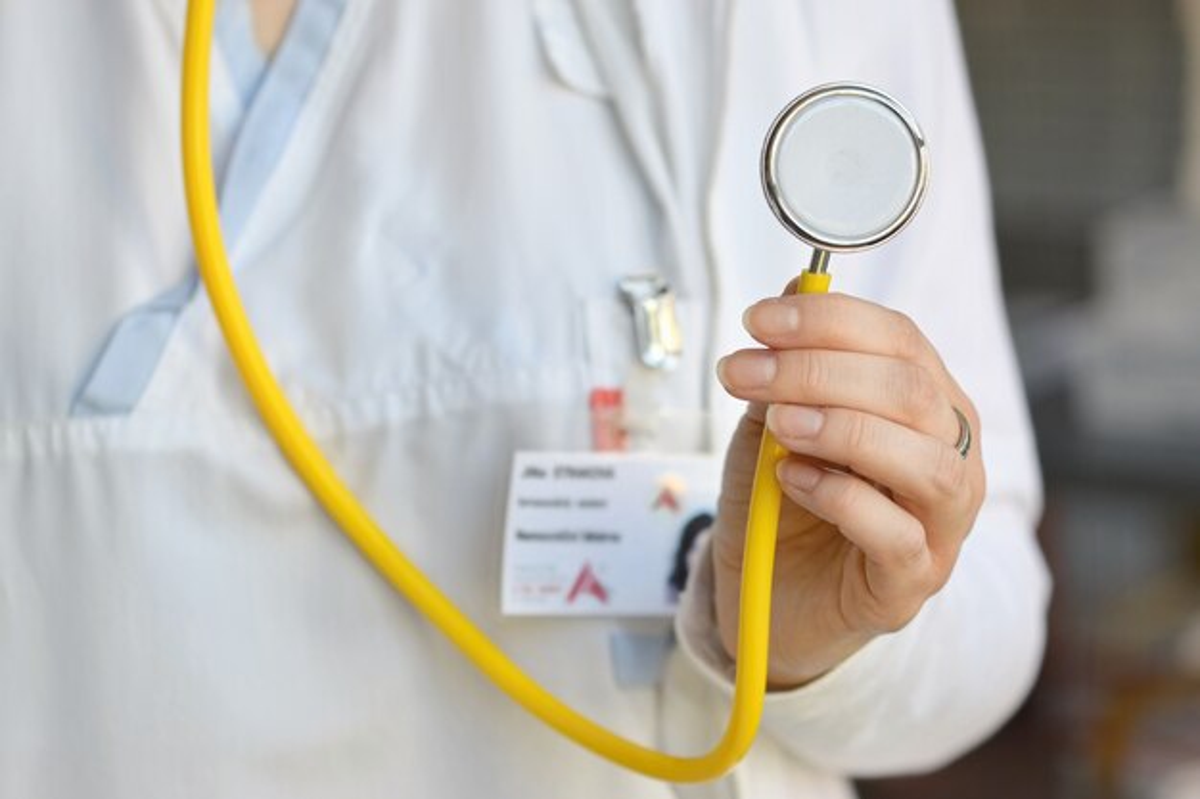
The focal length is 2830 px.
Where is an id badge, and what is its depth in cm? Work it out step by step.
Pixel: (602, 531)
Edges: (505, 566), (717, 493)
Size in the image = √((717 - 505)² + (566 - 493)²) = 224 px
Real size ≈ 7.9 cm
Depth = focal length × real size / size in the image = 2830 × 7.9 / 224 = 99.8 cm
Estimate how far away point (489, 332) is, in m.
0.997
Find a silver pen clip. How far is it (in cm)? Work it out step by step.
Pixel: (654, 320)
Edges: (641, 274), (668, 368)
Size in the image = √((668 - 641)² + (368 - 274)²) = 98 px
Real size ≈ 3.4 cm
Depth = focal length × real size / size in the image = 2830 × 3.4 / 98 = 98.2 cm
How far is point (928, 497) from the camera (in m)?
0.836
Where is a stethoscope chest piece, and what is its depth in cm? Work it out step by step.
Pixel: (844, 167)
Edges: (827, 259), (859, 85)
Size in the image = √((859 - 827)² + (259 - 85)²) = 177 px
Real size ≈ 5.0 cm
Depth = focal length × real size / size in the image = 2830 × 5.0 / 177 = 79.9 cm
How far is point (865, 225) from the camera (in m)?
0.802
